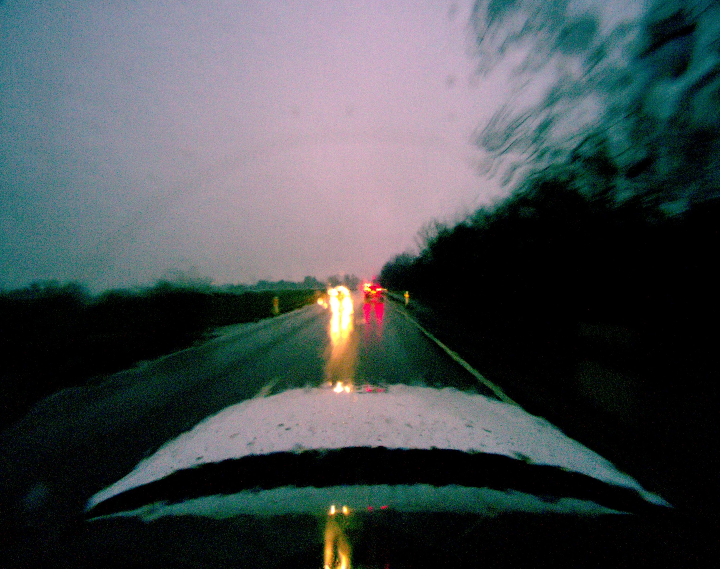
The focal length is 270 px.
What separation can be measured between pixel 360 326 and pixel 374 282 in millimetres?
15084

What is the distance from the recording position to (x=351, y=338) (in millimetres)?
7813

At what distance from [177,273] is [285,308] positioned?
7.61 meters

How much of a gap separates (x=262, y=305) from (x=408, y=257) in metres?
22.4

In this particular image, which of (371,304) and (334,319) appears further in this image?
(371,304)

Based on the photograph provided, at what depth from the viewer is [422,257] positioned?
110ft

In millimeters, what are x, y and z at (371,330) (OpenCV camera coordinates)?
(217, 1548, 8876)

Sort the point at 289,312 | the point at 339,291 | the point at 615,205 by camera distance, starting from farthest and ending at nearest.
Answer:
the point at 339,291 → the point at 289,312 → the point at 615,205

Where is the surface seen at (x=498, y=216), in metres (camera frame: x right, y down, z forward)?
(6.69, -3.28, 13.50)

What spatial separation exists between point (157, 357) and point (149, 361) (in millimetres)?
233

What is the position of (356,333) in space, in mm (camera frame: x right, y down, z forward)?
(-269, 1589, 8605)

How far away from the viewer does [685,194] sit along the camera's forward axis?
1067 centimetres

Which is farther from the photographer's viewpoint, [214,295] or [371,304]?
[371,304]

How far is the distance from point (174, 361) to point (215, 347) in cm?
143

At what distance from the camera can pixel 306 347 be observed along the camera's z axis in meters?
6.57

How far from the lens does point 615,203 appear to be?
764 centimetres

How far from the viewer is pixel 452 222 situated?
19.0 meters

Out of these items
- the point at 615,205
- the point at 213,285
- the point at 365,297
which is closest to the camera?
the point at 615,205

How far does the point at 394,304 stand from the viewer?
20341 mm

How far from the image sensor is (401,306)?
64.8 ft

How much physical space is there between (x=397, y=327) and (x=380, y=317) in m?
14.8

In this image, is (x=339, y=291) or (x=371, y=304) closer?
(x=371, y=304)

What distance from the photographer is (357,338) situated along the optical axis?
7710 mm
